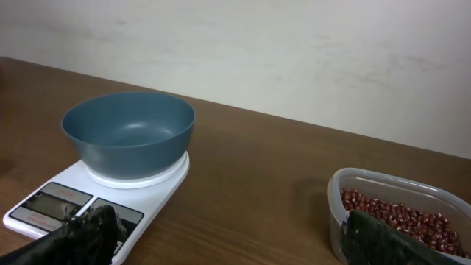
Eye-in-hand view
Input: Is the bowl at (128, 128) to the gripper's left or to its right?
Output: Left
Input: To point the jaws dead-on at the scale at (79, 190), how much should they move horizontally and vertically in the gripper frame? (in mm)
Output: 199 mm left, then 123 mm down
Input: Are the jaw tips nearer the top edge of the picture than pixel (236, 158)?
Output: No
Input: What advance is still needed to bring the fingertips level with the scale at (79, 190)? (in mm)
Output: Approximately 172 mm
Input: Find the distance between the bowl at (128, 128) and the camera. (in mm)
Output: Approximately 394 mm
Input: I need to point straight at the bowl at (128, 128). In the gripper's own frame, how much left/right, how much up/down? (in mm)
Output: 176 mm left, then 87 mm down
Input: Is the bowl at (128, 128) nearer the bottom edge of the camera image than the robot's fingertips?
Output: No
